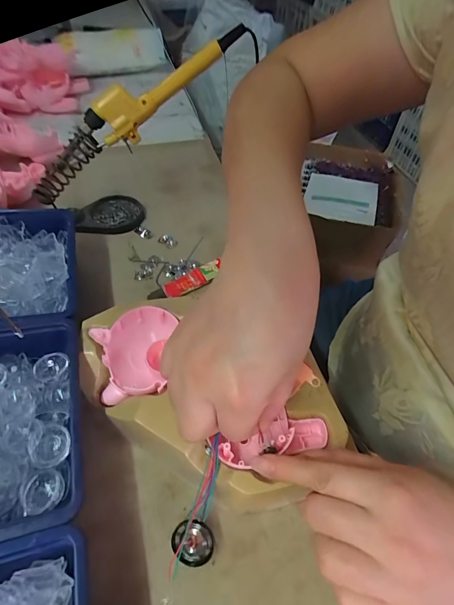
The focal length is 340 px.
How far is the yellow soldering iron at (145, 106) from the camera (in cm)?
33.2
